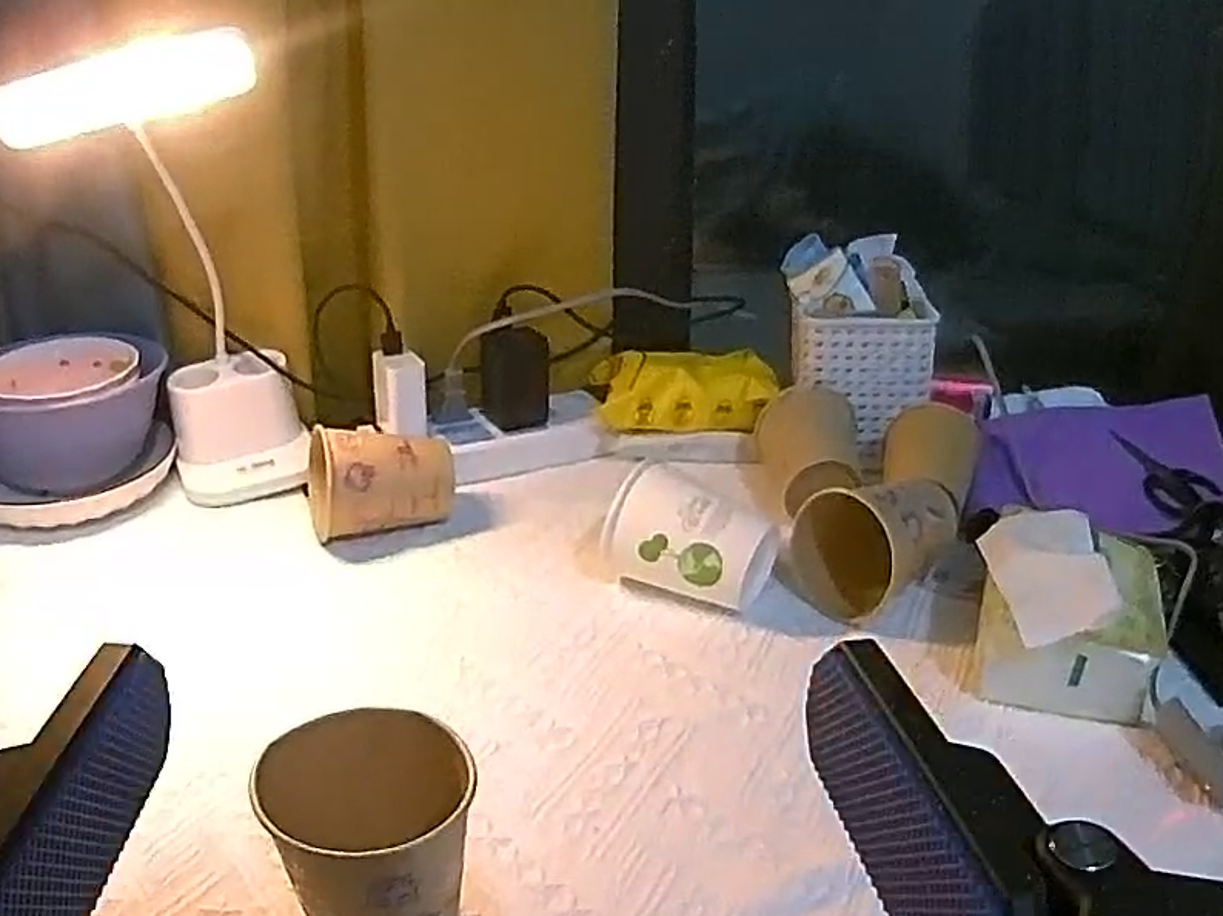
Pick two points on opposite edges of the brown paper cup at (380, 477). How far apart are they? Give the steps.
Real span: about 6.2 cm
Edge pixels: (380, 431), (380, 531)
Span in the image = 531 - 431 = 100 px
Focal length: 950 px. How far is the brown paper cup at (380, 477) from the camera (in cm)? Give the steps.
Distance from the camera = focal length * real span / span in the image = 950 * 6.2 / 100 = 58.9 cm
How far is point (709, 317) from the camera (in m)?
0.759
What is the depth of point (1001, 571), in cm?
41.5
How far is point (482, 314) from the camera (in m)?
0.702
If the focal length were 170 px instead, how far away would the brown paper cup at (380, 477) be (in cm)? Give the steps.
Distance from the camera = focal length * real span / span in the image = 170 * 6.2 / 100 = 10.5 cm
